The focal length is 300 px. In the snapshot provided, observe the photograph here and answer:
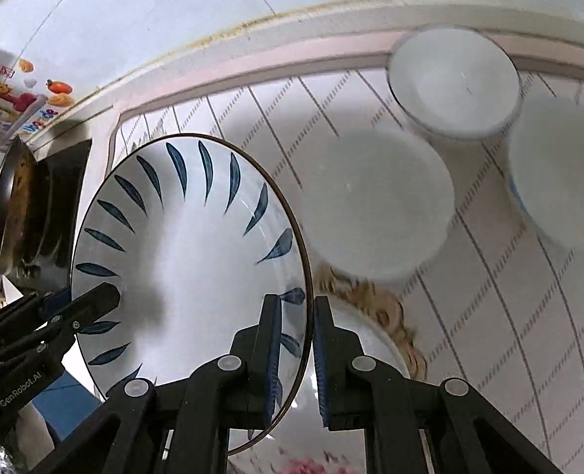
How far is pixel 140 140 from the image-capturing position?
41.3cm

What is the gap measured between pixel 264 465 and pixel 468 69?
0.422m

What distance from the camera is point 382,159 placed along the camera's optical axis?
0.214 metres

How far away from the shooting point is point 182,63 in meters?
0.358

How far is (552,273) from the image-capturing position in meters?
0.189

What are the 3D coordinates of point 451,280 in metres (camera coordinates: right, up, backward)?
(0.133, -0.037, -0.228)

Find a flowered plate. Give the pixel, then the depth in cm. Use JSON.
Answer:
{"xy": [326, 463], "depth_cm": 22.2}

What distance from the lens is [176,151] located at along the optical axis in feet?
0.505

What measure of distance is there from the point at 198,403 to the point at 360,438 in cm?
22.0

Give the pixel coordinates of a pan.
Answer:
(16, 208)

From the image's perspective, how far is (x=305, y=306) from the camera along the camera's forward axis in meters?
0.120

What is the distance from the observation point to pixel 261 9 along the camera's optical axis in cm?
26.9

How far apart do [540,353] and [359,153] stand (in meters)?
0.237

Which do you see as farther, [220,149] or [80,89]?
[80,89]

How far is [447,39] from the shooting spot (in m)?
0.194

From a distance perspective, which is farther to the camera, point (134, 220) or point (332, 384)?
point (134, 220)

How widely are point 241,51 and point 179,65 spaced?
9.9cm

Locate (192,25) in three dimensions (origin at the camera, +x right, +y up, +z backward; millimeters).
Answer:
(-124, 259, -294)
